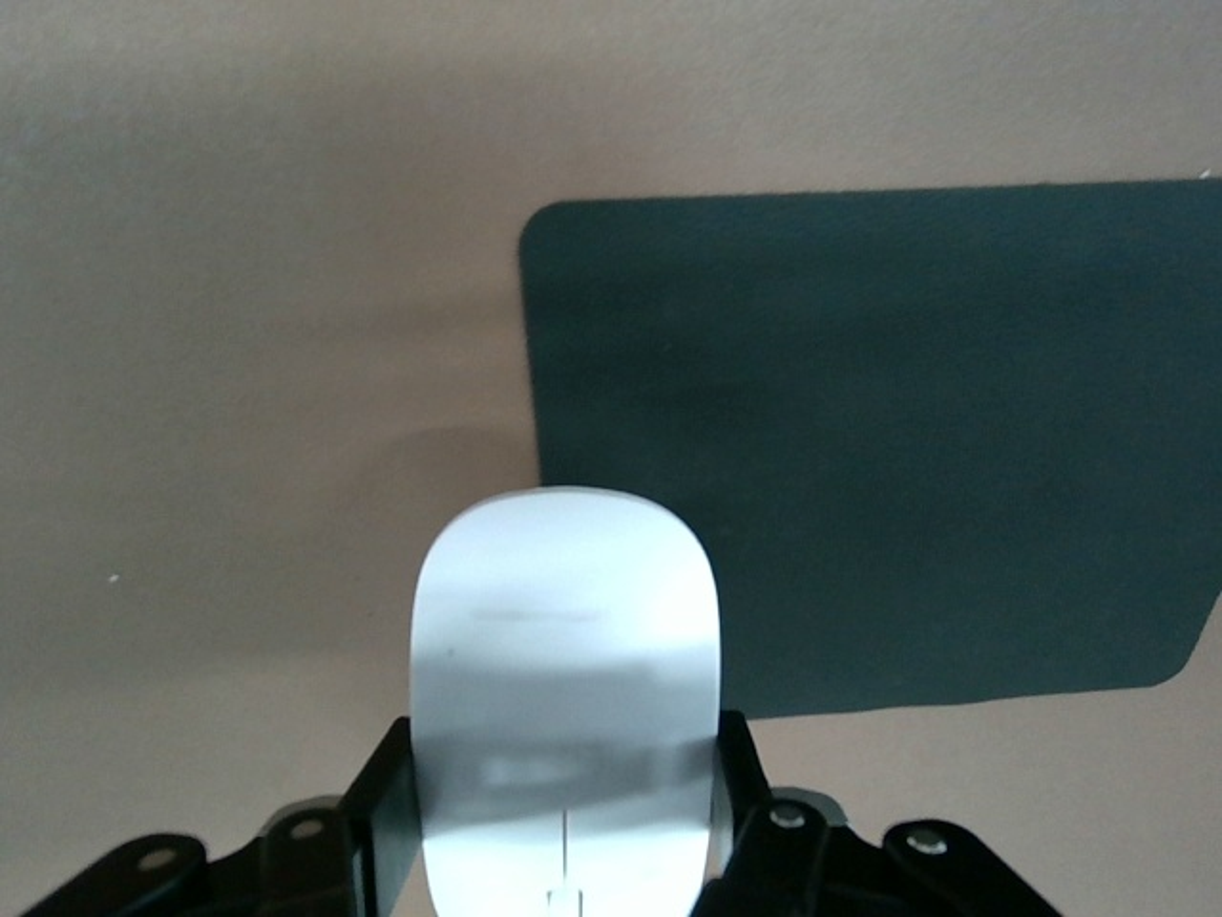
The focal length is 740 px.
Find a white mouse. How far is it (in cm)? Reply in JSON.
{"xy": [566, 635], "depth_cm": 14.4}
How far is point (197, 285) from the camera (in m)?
0.16
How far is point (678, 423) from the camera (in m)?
0.19
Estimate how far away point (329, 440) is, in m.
0.18
